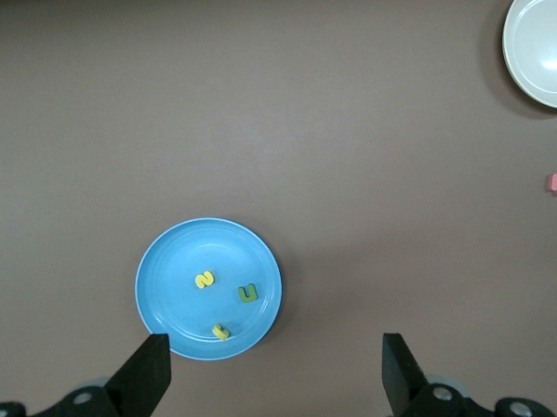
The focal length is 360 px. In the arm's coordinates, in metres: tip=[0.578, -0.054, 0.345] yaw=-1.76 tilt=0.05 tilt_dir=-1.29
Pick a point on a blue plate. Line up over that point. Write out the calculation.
Blue plate: pixel (180, 309)
Where the gripper would land: (283, 232)
Error right in the image ≈ -0.148 m
Error up in the image ≈ -0.106 m
Image right, in the arm's axes = (cos(yaw), sin(yaw)) = (cos(-1.76), sin(-1.76)) = (-0.188, -0.982)
Image up, in the arm's axes = (-sin(yaw), cos(yaw)) = (0.982, -0.188)
Move = error right × image right + error up × image up = -0.148 × (-0.188, -0.982) + (-0.106) × (0.982, -0.188) = (-0.076, 0.165) m
Target = tip + move = (0.578, -0.054) + (-0.076, 0.165) = (0.502, 0.111) m
Distance to move = √((-0.076)² + 0.165²) = 0.182 m
Lined up before the move (within 0.02 m)? 0.182 ≥ 0.02, so no
